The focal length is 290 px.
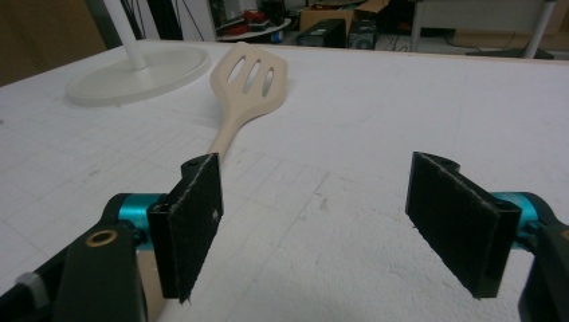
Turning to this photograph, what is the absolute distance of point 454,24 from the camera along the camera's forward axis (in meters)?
1.634

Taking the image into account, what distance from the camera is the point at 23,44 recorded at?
1355mm

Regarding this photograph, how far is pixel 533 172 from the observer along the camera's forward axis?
19.0 centimetres

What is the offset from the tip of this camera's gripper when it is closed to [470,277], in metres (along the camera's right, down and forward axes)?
(0.038, 0.023, -0.039)

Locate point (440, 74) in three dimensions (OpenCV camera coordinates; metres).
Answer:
(0.175, -0.096, 0.325)

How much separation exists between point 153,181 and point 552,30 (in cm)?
232.8

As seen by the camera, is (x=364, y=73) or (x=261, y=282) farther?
(x=364, y=73)

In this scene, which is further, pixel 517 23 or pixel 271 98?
pixel 517 23

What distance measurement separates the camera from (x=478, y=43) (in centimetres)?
201.5

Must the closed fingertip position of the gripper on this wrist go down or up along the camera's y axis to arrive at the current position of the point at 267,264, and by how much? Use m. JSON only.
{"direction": "down", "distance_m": 0.050}

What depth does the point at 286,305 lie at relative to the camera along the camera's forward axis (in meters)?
0.140

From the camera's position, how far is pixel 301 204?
19.1cm

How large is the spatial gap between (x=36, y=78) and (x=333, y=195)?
588 mm

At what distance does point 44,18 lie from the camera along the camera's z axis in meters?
1.406

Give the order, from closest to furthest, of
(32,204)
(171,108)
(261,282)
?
(261,282)
(32,204)
(171,108)

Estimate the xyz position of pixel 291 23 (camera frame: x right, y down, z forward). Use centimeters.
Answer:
(7.7, -143.7, 305.2)

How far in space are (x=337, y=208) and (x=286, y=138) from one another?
0.093m

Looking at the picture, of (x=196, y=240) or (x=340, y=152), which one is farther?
(x=340, y=152)

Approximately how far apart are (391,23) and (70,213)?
8.883 ft

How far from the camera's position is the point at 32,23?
1.374m

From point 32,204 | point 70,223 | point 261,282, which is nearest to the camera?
point 261,282

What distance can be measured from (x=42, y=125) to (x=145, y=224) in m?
0.375

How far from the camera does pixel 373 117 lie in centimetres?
26.9

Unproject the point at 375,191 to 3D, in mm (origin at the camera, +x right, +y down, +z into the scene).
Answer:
(60, 20, 193)

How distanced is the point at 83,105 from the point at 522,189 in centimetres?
46.2

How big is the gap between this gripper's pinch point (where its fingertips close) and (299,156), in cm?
12.1

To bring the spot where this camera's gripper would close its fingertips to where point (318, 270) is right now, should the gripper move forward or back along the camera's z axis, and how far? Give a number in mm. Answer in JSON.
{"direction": "forward", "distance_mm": 40}
